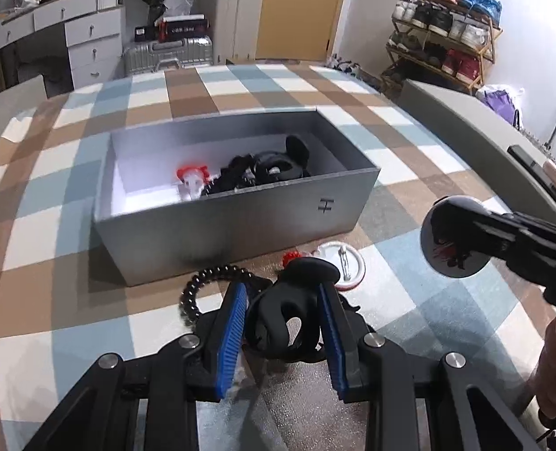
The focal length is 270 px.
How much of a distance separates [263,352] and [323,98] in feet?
1.361

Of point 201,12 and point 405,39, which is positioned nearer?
point 405,39

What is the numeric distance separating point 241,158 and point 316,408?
0.658ft

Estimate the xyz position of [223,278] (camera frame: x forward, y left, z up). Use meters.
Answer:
(0.176, 0.036, -0.035)

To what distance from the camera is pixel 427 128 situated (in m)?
0.455

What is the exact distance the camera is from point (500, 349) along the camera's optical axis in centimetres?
15.5

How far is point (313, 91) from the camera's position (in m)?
0.436

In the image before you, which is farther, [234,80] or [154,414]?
[234,80]

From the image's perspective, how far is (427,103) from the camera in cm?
43.9

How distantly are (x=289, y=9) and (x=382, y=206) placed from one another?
224.9 centimetres

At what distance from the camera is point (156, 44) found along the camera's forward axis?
3.356ft

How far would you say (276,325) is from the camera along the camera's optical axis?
107mm

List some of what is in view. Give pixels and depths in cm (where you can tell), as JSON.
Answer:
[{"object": "black hair clip", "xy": [281, 324], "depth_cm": 10.8}, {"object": "white pin badge", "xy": [343, 264]}, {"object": "black bead bracelet", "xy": [197, 288]}, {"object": "open grey box", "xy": [237, 226], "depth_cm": 16.0}, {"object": "white dresser", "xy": [72, 31]}, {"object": "checked tablecloth", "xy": [59, 231], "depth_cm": 17.8}]

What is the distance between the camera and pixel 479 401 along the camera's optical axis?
4.7 centimetres

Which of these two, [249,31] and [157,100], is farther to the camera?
[249,31]

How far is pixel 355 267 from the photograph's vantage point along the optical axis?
19.6 cm

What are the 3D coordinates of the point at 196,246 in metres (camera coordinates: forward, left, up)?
(0.159, 0.049, -0.012)

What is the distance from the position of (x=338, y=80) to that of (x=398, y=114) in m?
0.162
